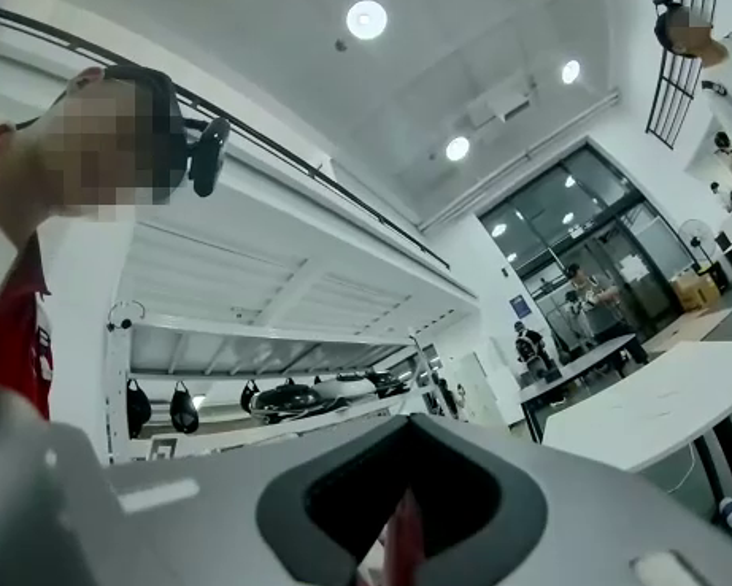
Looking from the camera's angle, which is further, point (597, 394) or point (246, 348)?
point (246, 348)

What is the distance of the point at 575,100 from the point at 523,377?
6.543 meters

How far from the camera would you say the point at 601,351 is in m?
1.414

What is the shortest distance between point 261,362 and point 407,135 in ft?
16.710

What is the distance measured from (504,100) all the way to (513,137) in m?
1.471

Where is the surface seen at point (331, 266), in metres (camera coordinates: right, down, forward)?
(-0.320, -0.245, 2.203)

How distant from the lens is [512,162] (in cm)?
438.7

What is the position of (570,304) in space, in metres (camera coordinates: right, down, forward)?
(2.175, 0.114, 1.993)

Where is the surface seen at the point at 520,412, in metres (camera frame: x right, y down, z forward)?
(2.649, 2.147, 3.404)

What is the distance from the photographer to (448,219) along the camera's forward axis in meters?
5.529

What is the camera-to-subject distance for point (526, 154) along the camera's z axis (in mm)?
4237

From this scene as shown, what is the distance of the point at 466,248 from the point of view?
5233 mm

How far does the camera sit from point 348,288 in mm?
3014

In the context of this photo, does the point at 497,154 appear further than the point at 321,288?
Yes

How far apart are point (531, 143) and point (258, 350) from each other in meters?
6.894

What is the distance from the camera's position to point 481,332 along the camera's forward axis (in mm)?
4612

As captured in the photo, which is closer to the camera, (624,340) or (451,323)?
(624,340)

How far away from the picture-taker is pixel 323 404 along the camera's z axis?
1.153 metres

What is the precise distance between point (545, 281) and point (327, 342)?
4826mm

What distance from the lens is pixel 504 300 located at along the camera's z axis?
4430 millimetres

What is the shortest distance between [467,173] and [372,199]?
2913 millimetres

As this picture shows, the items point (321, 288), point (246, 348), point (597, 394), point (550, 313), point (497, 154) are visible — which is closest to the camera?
point (597, 394)

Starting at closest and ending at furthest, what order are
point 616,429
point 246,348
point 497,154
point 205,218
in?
point 616,429 → point 246,348 → point 205,218 → point 497,154
